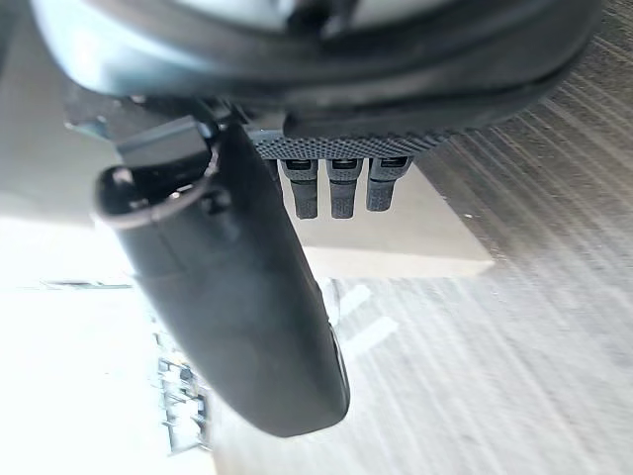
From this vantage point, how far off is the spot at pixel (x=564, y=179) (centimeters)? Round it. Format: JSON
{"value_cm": 57}
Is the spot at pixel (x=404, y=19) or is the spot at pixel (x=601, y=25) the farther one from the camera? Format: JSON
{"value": "spot at pixel (x=601, y=25)"}
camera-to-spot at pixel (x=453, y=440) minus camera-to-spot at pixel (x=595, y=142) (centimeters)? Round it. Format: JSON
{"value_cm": 18}
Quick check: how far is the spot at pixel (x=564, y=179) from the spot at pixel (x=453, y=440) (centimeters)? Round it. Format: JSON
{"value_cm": 63}
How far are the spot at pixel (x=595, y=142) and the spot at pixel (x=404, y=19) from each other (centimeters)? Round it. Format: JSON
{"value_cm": 71}
